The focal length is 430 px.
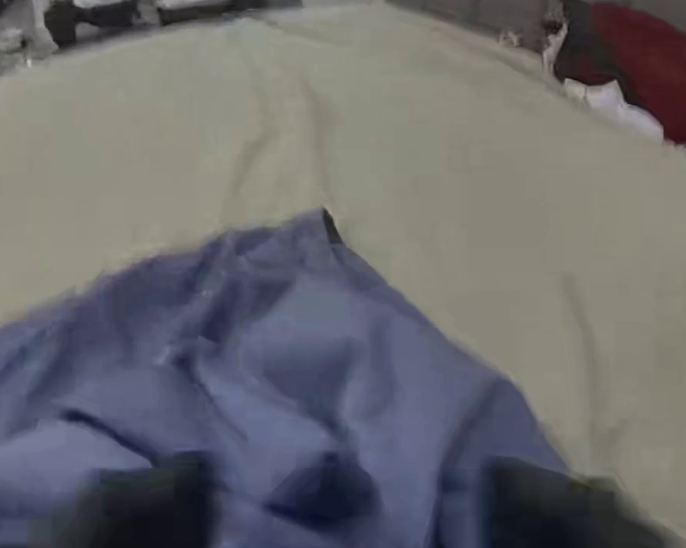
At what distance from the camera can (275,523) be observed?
146 mm

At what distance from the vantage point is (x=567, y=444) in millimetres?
188

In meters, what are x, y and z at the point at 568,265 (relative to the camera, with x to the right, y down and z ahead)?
(0.161, -0.006, 0.284)

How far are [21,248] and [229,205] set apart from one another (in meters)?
0.165

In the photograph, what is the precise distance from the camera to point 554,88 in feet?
1.850

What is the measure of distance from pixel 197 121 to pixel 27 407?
0.329 m

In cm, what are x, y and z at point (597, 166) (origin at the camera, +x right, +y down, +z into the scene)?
(26.9, -11.4, 40.2)

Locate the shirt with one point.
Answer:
(225, 479)

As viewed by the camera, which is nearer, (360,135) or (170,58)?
(360,135)

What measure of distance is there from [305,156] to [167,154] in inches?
4.99

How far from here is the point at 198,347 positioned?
19.5 centimetres

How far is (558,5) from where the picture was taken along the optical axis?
0.566 metres

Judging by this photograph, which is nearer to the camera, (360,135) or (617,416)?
(617,416)

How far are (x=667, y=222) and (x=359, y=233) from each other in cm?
30.0

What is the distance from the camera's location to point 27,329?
20.6 cm

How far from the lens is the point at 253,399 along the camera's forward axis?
0.557 feet

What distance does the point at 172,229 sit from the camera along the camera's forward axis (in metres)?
0.289

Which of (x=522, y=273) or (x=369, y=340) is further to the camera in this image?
(x=522, y=273)
